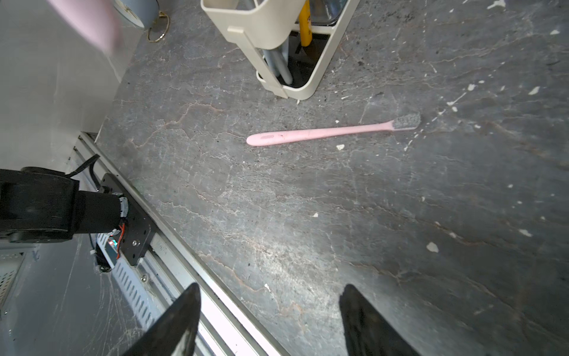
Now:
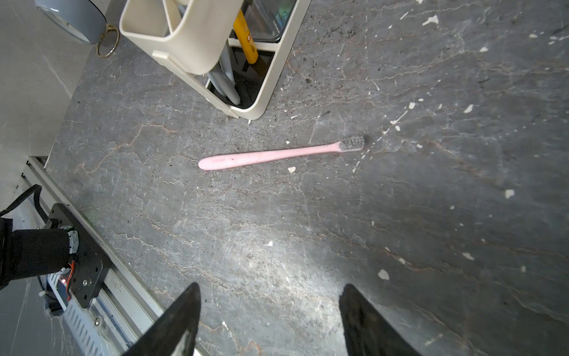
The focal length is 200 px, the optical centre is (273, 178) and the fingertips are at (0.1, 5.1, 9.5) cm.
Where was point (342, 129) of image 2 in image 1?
[395, 110]
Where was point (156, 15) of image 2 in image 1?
out of view
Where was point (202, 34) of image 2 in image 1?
[281, 7]
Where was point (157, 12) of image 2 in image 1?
out of view
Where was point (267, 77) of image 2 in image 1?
[321, 59]
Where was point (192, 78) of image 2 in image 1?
[258, 54]
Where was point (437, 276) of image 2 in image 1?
[490, 251]
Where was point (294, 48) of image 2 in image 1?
[347, 32]
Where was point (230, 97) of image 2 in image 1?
[284, 77]
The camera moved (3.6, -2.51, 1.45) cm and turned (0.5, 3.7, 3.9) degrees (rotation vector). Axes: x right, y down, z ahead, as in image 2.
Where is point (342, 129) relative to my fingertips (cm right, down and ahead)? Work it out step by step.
In image 1: (395, 110)
Lens distortion: small
Corrected for the turn = (395, 110) rotated by (-0.5, -3.7, -3.9) degrees = (373, 107)
Shift in x = 373 - 342 = 31 px
Pixels from centre = 373 - 273 = 100 px
Depth = (focal length * move right - pixels from centre * move ahead) / shift = (200 * 3.6 - 100 * 1.45) / 31 = (720 - 145) / 31 = 575 / 31 = 18.5 cm
Right of the camera: about 6.4 cm
Down from the camera: about -4.2 cm
Offset = (right, down, depth) - fingertips = (6.4, -4.2, 18.5) - (0.1, 5.1, 9.5) = (6.3, -9.3, 9.0) cm
Between the fingers? no
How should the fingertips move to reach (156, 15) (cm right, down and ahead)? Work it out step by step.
In image 1: out of view, so can't triangulate
Estimated depth: about 16.0 cm
Right of the camera: about -9.4 cm
Down from the camera: about -12.2 cm
Offset = (right, down, depth) - fingertips = (-9.4, -12.2, 16.0) - (0.1, 5.1, 9.5) = (-9.5, -17.3, 6.5) cm
Between the fingers? no
